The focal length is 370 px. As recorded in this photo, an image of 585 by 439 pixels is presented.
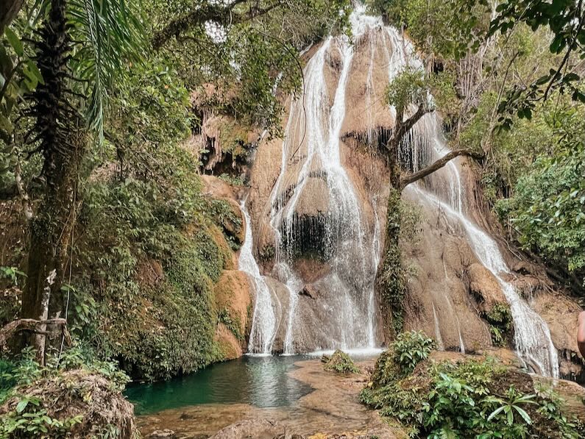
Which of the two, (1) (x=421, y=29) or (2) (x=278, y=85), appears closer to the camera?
(2) (x=278, y=85)

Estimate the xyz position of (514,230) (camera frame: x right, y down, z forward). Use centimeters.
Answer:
(907, 45, 1522)

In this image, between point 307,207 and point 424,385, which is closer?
point 424,385

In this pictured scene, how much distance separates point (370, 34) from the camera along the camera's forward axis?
21.3 m

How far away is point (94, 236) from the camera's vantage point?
6266mm

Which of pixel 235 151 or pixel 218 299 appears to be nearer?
pixel 218 299

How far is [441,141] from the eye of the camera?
62.0 ft

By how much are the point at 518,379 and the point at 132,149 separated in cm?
570

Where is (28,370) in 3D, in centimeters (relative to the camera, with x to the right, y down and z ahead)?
(-223, 128, 315)

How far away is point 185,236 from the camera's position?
33.0ft

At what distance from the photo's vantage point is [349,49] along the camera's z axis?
21156mm

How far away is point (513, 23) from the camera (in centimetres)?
248

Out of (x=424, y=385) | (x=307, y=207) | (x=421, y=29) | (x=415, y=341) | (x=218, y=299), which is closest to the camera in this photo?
(x=424, y=385)

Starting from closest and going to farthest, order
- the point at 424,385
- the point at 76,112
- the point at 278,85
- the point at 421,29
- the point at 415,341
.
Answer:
the point at 76,112 → the point at 424,385 → the point at 415,341 → the point at 278,85 → the point at 421,29

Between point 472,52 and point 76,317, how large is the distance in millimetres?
6176

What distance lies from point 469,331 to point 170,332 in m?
8.74

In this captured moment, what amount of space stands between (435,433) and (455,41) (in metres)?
4.18

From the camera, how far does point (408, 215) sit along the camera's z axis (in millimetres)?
12453

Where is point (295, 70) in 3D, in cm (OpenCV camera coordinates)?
(5, -256, 643)

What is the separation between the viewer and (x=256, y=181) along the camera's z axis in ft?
56.7

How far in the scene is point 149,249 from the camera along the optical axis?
27.9 ft

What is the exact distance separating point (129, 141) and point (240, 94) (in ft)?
7.70

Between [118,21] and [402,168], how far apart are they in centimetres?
1647
